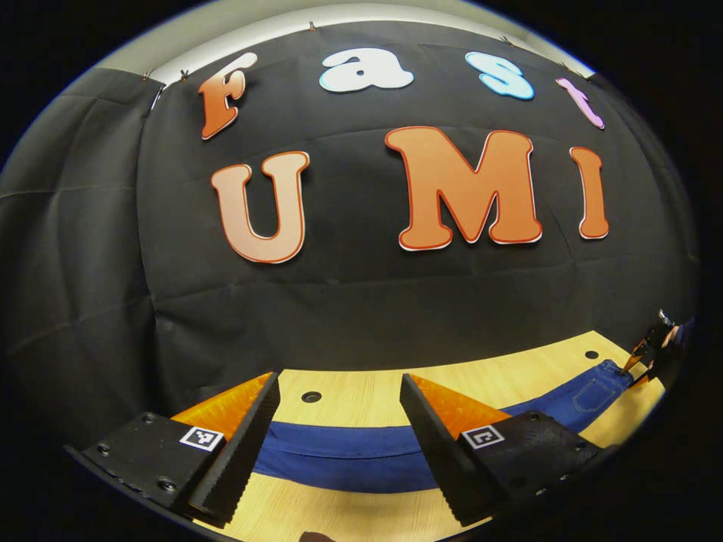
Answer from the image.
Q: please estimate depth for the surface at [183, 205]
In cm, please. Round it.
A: Estimated at 55 cm.
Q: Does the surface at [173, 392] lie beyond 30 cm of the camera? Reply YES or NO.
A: YES.
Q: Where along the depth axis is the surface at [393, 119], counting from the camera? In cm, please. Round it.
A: About 46 cm.
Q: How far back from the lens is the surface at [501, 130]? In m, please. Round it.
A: Estimated at 0.42 m.
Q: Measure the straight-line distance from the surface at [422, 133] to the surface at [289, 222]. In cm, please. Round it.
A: Best guess: 41 cm.
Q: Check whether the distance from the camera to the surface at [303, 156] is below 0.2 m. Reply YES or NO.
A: NO.
